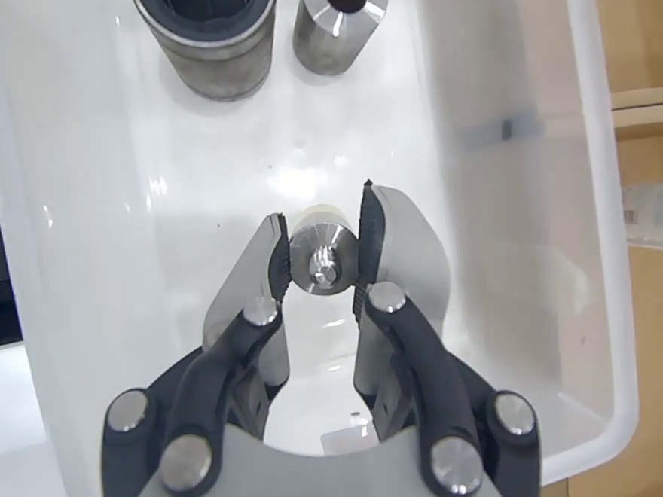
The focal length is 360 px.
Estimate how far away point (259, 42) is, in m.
0.14
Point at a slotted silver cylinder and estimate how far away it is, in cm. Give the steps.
Location: (338, 15)
Edges: (299, 4), (379, 22)
Size in pixels = √((379 - 299)² + (22 - 4)²) = 82 px
Real size ≈ 3.5 cm
Depth = focal length × real size / size in pixels = 360 × 3.5 / 82 = 15.4 cm
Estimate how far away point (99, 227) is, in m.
0.18
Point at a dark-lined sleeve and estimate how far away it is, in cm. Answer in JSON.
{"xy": [203, 23], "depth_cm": 12.6}
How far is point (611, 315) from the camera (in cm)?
12.8
